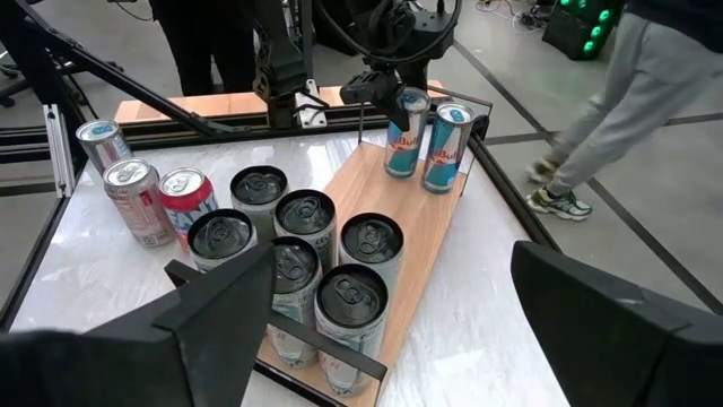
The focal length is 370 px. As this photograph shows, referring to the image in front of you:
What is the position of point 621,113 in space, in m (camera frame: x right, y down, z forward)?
(0.984, -0.329, 1.371)

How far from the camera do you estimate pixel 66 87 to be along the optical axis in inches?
22.92

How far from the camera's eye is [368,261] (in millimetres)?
294

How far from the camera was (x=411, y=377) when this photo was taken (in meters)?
0.427

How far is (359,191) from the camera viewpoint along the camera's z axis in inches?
22.64

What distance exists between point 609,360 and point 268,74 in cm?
64.9

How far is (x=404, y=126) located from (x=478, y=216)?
0.217m

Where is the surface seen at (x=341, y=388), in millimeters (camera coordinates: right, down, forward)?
(-19, 180, 350)

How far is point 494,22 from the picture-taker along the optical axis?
374.7 cm

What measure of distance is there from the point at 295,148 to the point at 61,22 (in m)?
3.379

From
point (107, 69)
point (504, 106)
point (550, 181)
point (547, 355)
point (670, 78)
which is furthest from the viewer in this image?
point (504, 106)

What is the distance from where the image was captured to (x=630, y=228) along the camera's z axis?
5.825 feet

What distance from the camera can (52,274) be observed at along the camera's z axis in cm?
49.5

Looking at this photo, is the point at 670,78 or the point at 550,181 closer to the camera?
the point at 670,78

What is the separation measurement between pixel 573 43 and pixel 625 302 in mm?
3896

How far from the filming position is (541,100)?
2643 millimetres

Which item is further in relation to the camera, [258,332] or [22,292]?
[22,292]

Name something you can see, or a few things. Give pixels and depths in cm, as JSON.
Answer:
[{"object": "shelf board", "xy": [389, 180], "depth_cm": 59.8}]
